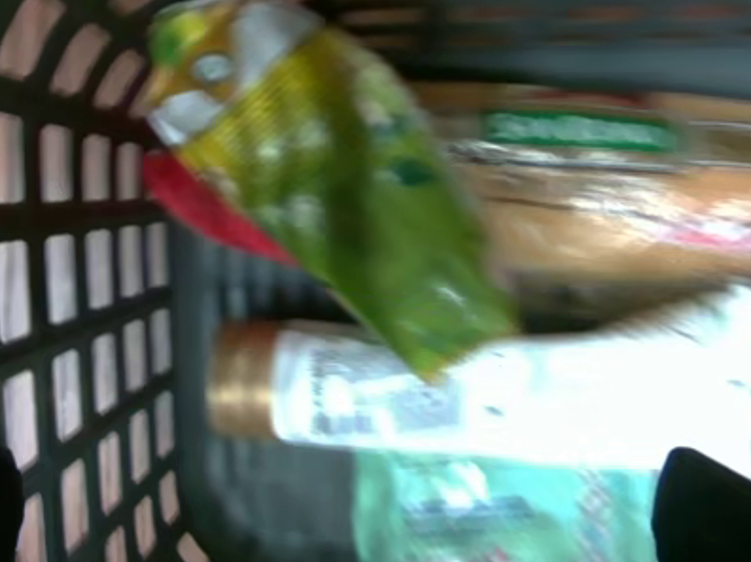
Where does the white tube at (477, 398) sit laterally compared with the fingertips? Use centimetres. Right: 5.7 cm
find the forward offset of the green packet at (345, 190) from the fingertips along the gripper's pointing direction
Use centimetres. 10.0 cm
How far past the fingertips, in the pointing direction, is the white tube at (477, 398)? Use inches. 4.6 in
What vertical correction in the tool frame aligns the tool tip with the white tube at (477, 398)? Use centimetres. Down: 7.5 cm
